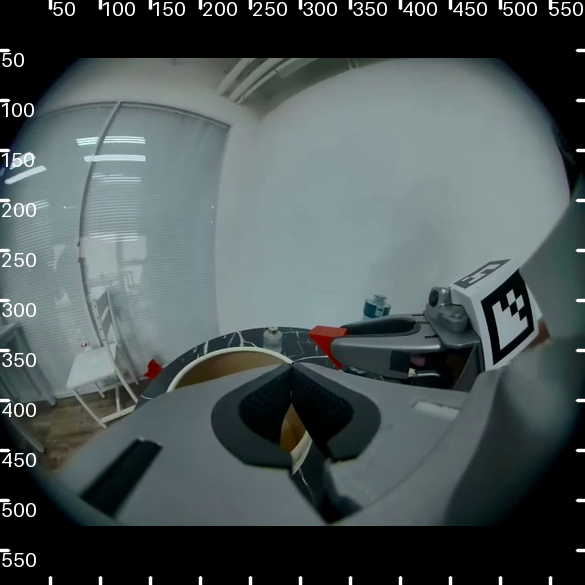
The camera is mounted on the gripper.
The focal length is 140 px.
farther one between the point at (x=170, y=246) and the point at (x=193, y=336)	point at (x=193, y=336)
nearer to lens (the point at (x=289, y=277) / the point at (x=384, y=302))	point at (x=384, y=302)
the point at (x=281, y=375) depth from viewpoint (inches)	3.4
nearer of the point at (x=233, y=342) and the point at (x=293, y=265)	point at (x=233, y=342)
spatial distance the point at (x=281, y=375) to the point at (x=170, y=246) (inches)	48.7
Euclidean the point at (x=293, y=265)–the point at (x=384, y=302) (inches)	22.2
